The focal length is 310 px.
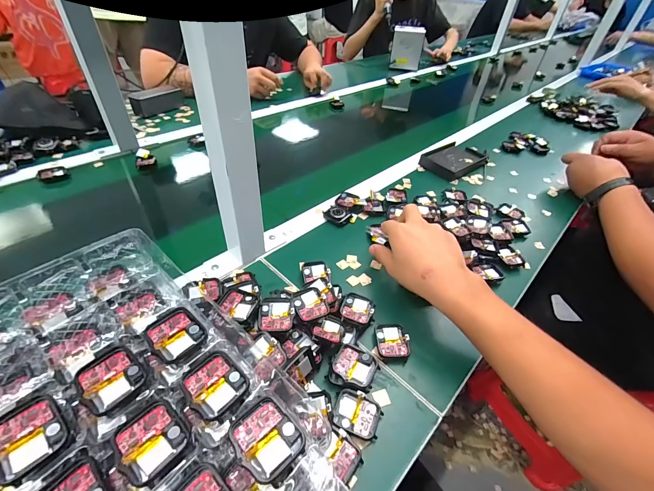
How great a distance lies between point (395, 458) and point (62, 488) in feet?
0.810

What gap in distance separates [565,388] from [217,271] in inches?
15.85

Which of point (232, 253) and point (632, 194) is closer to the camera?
point (232, 253)

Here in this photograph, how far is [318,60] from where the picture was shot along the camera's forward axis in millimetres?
1132

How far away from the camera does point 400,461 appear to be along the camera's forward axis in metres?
0.286

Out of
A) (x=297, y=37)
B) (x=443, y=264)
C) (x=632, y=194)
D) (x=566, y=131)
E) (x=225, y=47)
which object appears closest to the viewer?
(x=225, y=47)

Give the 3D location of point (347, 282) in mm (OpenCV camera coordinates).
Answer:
(29, 51, 432)

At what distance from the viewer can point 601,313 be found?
651 mm

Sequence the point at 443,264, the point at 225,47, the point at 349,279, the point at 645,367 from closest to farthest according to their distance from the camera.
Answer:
the point at 225,47, the point at 443,264, the point at 349,279, the point at 645,367

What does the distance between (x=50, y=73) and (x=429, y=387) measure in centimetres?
279.1

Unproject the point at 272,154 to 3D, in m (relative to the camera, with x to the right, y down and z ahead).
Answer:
(-0.385, -0.639, 2.204)

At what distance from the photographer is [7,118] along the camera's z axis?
2.153 feet

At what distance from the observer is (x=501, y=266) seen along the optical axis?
46.7cm

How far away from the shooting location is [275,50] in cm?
114.4

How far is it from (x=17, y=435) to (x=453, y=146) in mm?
832

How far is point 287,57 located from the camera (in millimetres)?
1181

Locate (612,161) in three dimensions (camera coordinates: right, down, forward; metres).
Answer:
(0.545, -0.161, 0.597)

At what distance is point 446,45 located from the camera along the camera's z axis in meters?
1.543

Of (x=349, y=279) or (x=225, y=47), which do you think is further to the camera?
(x=349, y=279)

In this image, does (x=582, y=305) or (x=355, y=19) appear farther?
(x=355, y=19)

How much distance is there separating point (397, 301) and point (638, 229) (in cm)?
42.1

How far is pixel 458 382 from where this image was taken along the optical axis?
343mm

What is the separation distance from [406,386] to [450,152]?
574 millimetres
